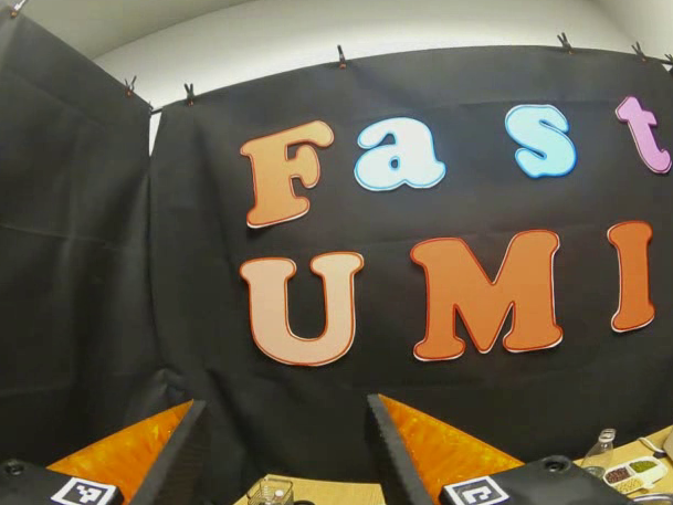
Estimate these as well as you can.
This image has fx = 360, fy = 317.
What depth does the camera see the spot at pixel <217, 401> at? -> Around 75.1 cm
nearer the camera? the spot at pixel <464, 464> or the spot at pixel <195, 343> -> The spot at pixel <464, 464>
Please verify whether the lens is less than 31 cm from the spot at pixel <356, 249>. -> Nope
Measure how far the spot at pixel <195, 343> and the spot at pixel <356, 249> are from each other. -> Around 46.4 cm
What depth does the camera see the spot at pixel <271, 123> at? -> Around 79.4 cm
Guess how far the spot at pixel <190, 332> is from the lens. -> Around 77.3 cm
